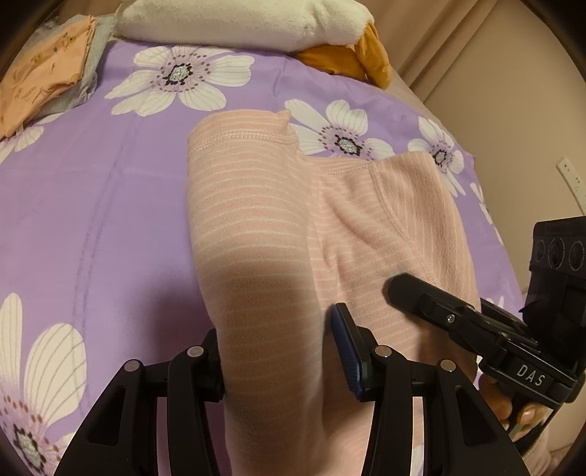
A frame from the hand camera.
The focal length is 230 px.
Question: Which is closer to the camera if you compare the spot at pixel (413, 292) and the spot at pixel (316, 402)? Answer in a sentence.
Answer: The spot at pixel (413, 292) and the spot at pixel (316, 402) differ in depth, and the closer of them is the spot at pixel (316, 402).

Question: Which is closer to the camera if you compare the spot at pixel (261, 320) and the spot at pixel (156, 309)? Answer in a sentence.
Answer: The spot at pixel (261, 320) and the spot at pixel (156, 309) differ in depth, and the closer of them is the spot at pixel (261, 320).

Question: Which is closer to the camera if you compare the spot at pixel (128, 300) and the spot at pixel (174, 209)? Answer in a sentence.
Answer: The spot at pixel (128, 300) and the spot at pixel (174, 209) differ in depth, and the closer of them is the spot at pixel (128, 300).

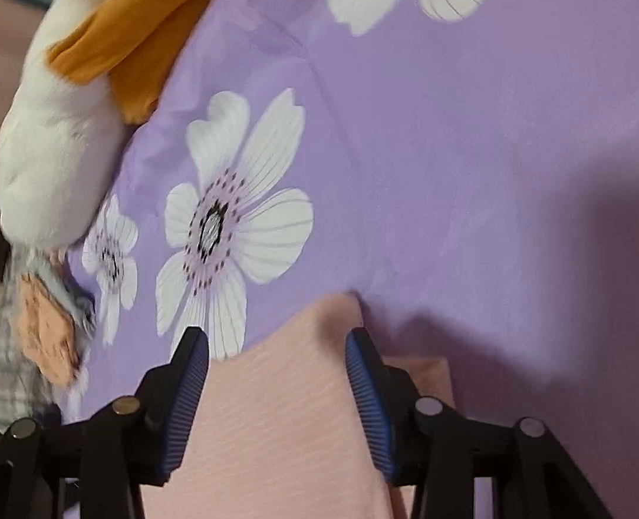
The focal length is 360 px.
Question: Which is closer to the camera if you compare the spot at pixel (335, 87) and the spot at pixel (392, 509)? Answer in a sentence.
Answer: The spot at pixel (335, 87) and the spot at pixel (392, 509) differ in depth, and the closer of them is the spot at pixel (392, 509).

Question: Which is closer to the camera if you compare the spot at pixel (39, 256) and the spot at pixel (509, 154)? Answer in a sentence.
Answer: The spot at pixel (39, 256) and the spot at pixel (509, 154) differ in depth, and the closer of them is the spot at pixel (509, 154).

Question: Which is closer to the camera if you compare the spot at pixel (504, 2) and the spot at pixel (572, 245)? Answer in a sentence.
Answer: The spot at pixel (504, 2) and the spot at pixel (572, 245) differ in depth, and the closer of them is the spot at pixel (572, 245).

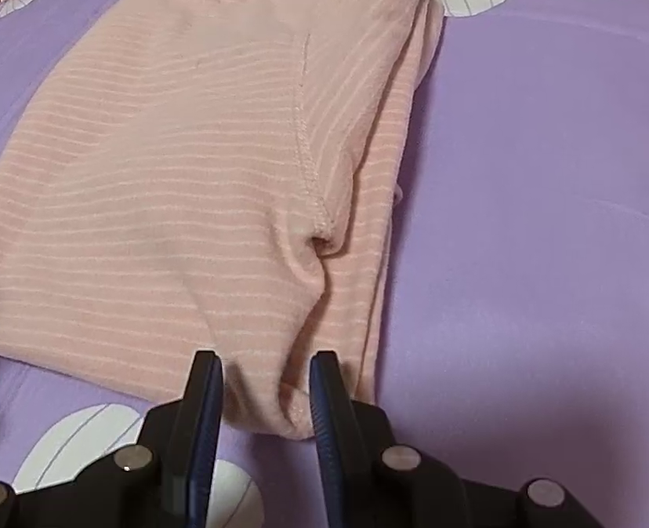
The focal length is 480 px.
Question: Which is closer to the camera if you compare the spot at pixel (100, 83) and the spot at pixel (204, 291)? Answer in a sentence.
Answer: The spot at pixel (100, 83) and the spot at pixel (204, 291) differ in depth, and the closer of them is the spot at pixel (204, 291).

Question: Which is closer to the camera if you compare the spot at pixel (262, 143) and the spot at pixel (33, 120)? Answer in a sentence.
Answer: The spot at pixel (262, 143) and the spot at pixel (33, 120) differ in depth, and the closer of them is the spot at pixel (262, 143).

